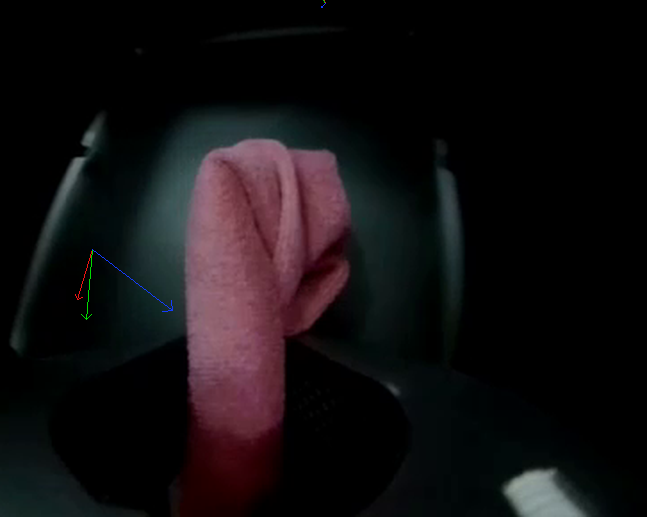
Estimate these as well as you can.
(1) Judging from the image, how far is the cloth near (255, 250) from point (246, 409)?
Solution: 1.8 inches
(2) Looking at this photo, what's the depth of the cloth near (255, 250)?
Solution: 3.1 inches
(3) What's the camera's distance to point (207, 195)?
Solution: 3.0 inches
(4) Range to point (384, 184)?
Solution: 6.0 inches
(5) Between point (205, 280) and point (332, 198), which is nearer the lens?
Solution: Point (205, 280)
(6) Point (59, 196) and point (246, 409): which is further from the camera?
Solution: Point (59, 196)
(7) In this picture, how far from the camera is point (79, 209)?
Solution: 5.4 inches
